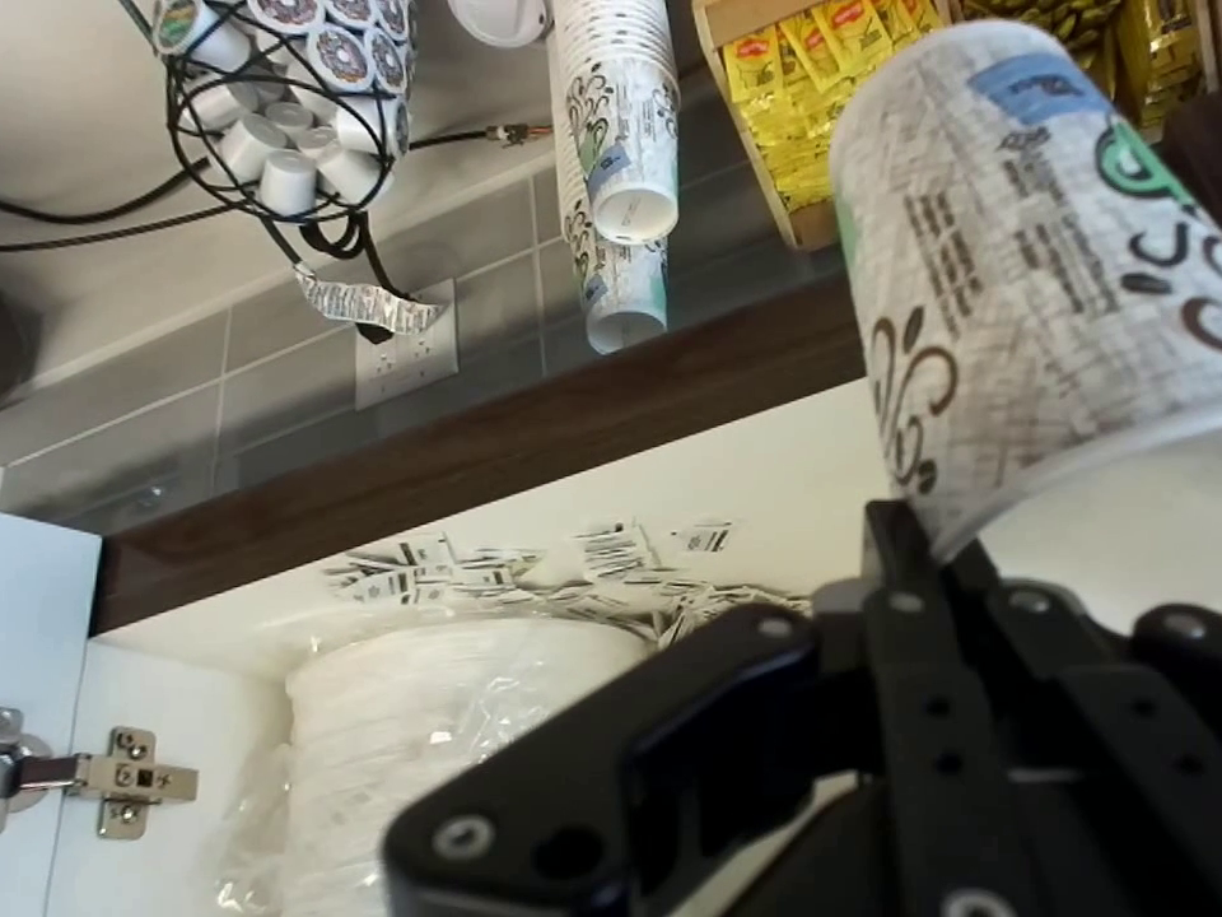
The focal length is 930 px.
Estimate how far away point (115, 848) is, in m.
0.465
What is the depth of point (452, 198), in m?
0.996
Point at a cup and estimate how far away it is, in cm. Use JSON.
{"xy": [1137, 437], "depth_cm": 12.8}
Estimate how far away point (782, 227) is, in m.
0.720
